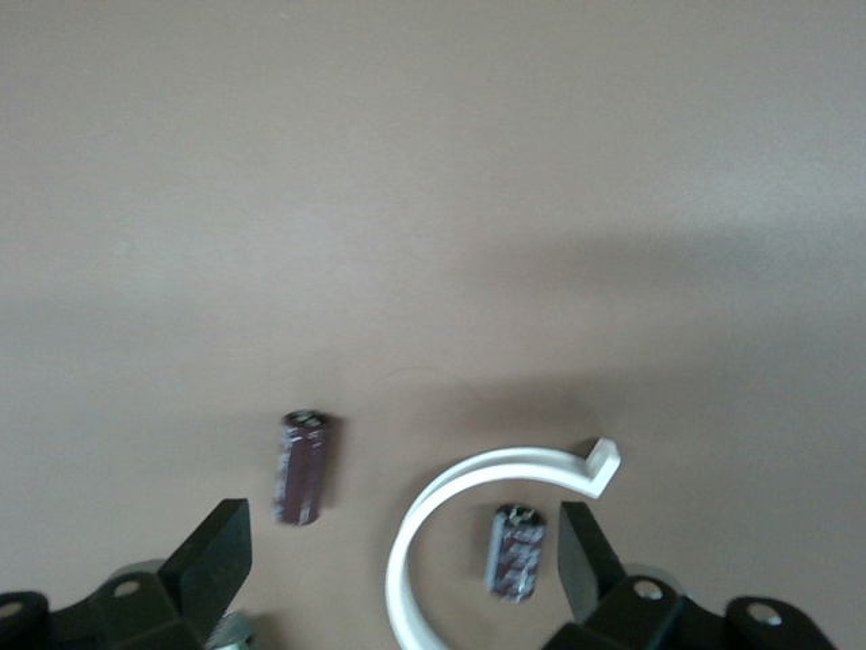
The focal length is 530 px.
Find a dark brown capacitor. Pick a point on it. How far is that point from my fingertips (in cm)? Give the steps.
Where the fingertips would meet: pixel (404, 529), depth ≈ 16.4 cm
Dark brown capacitor: pixel (305, 427), depth ≈ 30.2 cm
Forward = object depth - fingertip depth = 30.2 - 16.4 = 13.8 cm
Right of the fingertips ≈ -6.6 cm
Down from the fingertips ≈ -0.7 cm
Total distance = sqrt(forward^2 + right^2 + down^2) = sqrt(13.8^2 + (-6.6)^2 + (-0.7)^2) = 15.3 cm
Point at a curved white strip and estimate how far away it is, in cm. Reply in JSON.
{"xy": [587, 477], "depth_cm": 29.0}
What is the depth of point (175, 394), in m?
0.330
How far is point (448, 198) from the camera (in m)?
0.298
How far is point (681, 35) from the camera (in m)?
0.276
